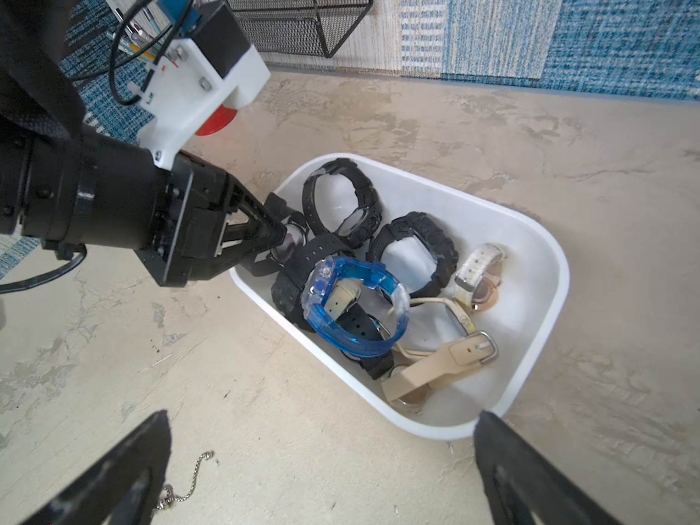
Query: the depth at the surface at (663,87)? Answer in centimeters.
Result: 38.1 centimeters
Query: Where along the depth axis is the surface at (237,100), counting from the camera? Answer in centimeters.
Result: 18.7 centimeters
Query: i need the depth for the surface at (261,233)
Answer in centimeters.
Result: 23.9 centimeters
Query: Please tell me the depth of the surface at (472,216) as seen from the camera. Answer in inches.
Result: 10.3 inches
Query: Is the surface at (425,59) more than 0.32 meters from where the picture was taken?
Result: yes
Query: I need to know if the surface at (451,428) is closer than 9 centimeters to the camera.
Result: no
